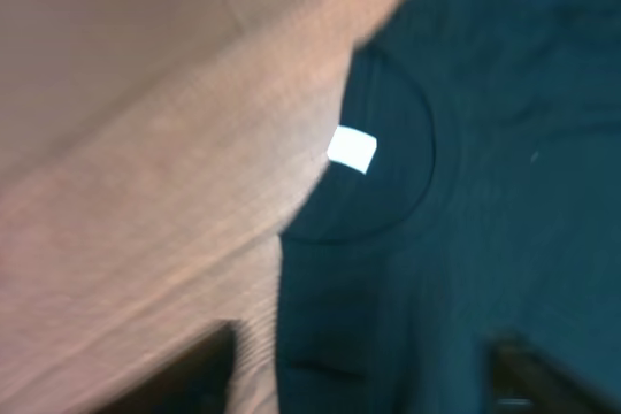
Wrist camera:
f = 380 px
* **gap fingertips the black garment @ x=531, y=220:** 262 millimeters.
